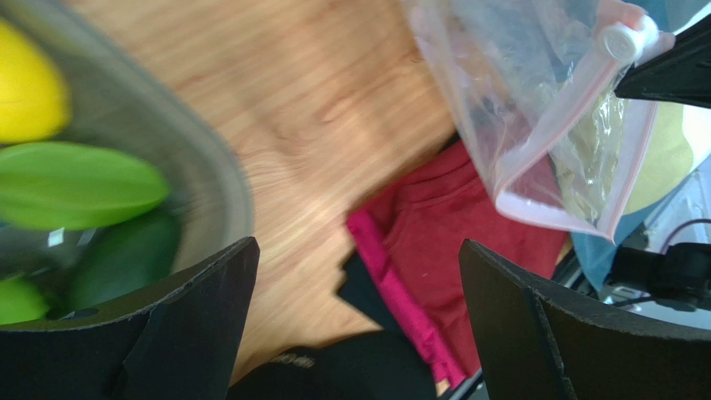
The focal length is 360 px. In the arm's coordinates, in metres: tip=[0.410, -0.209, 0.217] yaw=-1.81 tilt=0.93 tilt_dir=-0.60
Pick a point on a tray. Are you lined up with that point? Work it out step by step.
Tray: pixel (224, 179)
Going straight down, the gripper lands at: (267, 217)
Gap right in the image ≈ -0.043 m
Gap up in the image ≈ 0.032 m
Image right, in the arm's axes = (cos(yaw), sin(yaw)) = (cos(-1.81), sin(-1.81)) = (-0.237, -0.972)
Image up, in the arm's axes = (-sin(yaw), cos(yaw)) = (0.972, -0.237)
Move = gap right × image right + gap up × image up = -0.043 × (-0.237, -0.972) + 0.032 × (0.972, -0.237) = (0.041, 0.034) m
Target = tip + move = (0.410, -0.209) + (0.041, 0.034) = (0.451, -0.175) m
Distance to move = √(0.041² + 0.034²) = 0.053 m
Lined up (within 0.02 m)? 0.053 ≥ 0.02, so no
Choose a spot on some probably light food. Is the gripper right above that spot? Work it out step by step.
Probably light food: pixel (75, 185)
Going straight down, the gripper lands at: (267, 217)
Gap right in the image ≈ -0.130 m
Gap up in the image ≈ 0.027 m
Image right, in the arm's axes = (cos(yaw), sin(yaw)) = (cos(-1.81), sin(-1.81)) = (-0.237, -0.972)
Image up, in the arm's axes = (-sin(yaw), cos(yaw)) = (0.972, -0.237)
Move = gap right × image right + gap up × image up = -0.130 × (-0.237, -0.972) + 0.027 × (0.972, -0.237) = (0.057, 0.120) m
Target = tip + move = (0.410, -0.209) + (0.057, 0.120) = (0.467, -0.089) m
Distance to move = √(0.057² + 0.120²) = 0.133 m
Lined up (within 0.02 m)? 0.133 ≥ 0.02, so no
